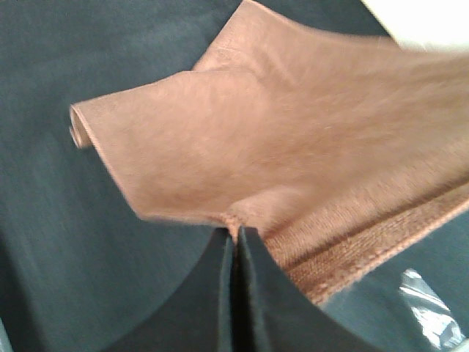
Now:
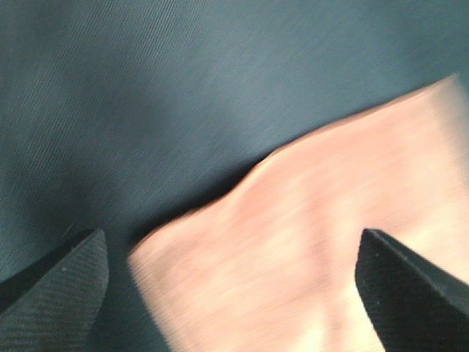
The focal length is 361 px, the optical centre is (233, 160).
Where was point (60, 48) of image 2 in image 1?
[70, 130]
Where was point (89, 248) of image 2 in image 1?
on the gripper
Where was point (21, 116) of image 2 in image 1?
[49, 165]
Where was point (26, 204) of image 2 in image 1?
[50, 211]
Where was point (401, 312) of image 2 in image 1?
on the gripper
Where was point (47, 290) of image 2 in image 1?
on the gripper
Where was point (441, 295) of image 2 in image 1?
on the gripper
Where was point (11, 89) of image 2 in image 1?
[44, 152]
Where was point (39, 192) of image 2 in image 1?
[57, 204]
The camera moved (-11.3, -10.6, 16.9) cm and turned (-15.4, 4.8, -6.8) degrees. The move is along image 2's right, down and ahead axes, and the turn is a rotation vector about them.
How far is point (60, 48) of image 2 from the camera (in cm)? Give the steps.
In image 1: (70, 130)
Lens distortion: small
Without the rotation = (70, 130) rotated by (15.4, -4.8, 6.8) degrees = (30, 0)
Disparity in y = 0 - 48 = -48 px
Pixels from centre = 0 - 160 = -160 px
Depth = (focal length * move down - pixels from centre * move ahead) / disparity = (361 * (-10.6) - (-160) * 16.9) / (-48) = (-3826.6 - (-2704)) / (-48) = -1122.6 / (-48) = 23.4 cm
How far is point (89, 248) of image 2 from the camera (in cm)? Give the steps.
In image 1: it moves with the camera, so can't triangulate
Depth ≈ 10.4 cm
